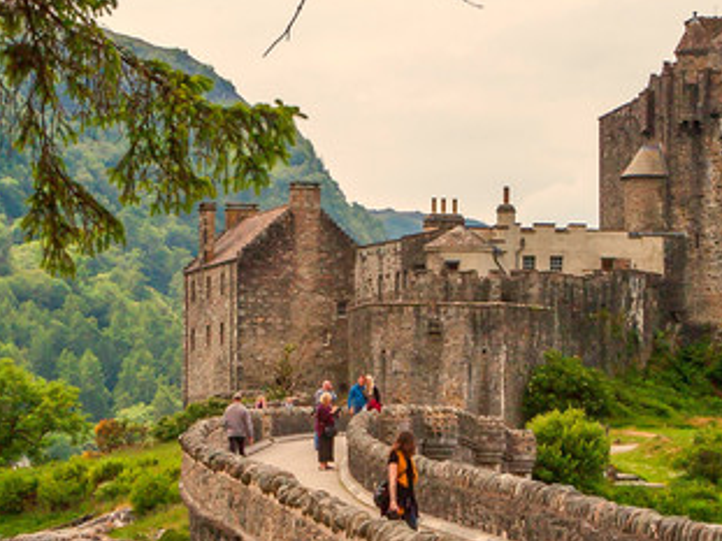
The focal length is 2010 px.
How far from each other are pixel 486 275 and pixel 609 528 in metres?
42.2

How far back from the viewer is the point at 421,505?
84.9 ft

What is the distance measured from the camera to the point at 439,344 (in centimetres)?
5705

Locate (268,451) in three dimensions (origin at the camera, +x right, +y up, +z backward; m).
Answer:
(-1.73, -3.40, -38.02)

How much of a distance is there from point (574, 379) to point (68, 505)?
14.7 meters

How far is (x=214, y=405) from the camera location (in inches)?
2533

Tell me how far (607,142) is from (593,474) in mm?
34281

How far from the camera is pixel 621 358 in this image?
2512 inches

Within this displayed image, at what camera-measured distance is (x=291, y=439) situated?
42166 mm

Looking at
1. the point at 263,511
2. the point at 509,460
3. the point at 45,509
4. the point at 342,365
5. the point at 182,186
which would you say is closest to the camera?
the point at 182,186

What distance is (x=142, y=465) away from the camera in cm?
5434

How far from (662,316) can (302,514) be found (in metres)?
50.4

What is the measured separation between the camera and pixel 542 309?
5868cm

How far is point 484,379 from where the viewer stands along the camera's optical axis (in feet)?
187

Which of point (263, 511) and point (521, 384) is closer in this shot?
point (263, 511)

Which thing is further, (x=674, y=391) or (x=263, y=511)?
(x=674, y=391)

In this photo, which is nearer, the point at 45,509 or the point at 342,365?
the point at 45,509

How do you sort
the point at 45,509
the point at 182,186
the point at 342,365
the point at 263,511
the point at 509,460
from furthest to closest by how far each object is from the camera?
the point at 342,365, the point at 45,509, the point at 509,460, the point at 263,511, the point at 182,186

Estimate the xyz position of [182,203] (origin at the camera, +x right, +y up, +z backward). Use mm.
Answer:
(-927, 348, -10737)

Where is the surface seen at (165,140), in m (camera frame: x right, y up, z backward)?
(-0.99, 0.66, -10.54)

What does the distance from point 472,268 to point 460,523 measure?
42325mm

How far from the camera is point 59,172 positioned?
1055 centimetres

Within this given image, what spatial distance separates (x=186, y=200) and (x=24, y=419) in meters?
59.6
